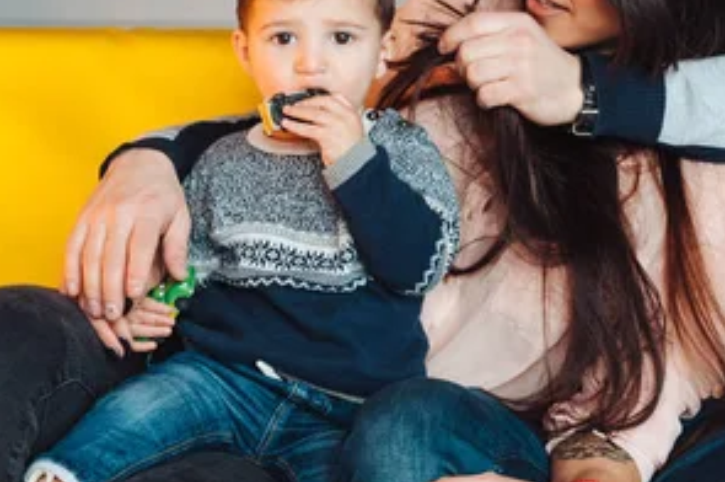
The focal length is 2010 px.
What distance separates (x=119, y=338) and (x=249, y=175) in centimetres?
18

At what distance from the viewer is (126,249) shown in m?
1.63

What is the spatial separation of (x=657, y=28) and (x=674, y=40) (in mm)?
27

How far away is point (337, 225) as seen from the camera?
167 centimetres

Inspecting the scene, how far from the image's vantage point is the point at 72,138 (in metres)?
2.28

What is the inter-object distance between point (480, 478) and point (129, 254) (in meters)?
0.35

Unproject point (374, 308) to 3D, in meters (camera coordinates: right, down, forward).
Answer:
(0.01, 0.06, 1.67)

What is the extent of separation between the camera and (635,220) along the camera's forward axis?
5.62ft

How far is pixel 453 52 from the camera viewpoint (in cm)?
176

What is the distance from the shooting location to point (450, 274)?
175 cm

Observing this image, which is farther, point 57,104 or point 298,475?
point 57,104

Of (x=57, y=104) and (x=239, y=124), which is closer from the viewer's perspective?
(x=239, y=124)

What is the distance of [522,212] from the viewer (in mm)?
1732

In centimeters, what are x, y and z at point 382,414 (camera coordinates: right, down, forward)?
(1, 13, 152)

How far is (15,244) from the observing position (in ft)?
7.30

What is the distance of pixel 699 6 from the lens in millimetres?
1717

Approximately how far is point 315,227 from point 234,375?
140 millimetres

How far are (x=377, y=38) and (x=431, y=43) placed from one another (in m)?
0.25

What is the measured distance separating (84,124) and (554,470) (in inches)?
34.3

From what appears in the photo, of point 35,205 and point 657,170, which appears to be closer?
point 657,170

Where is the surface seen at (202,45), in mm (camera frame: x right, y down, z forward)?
(-187, -229, 2344)
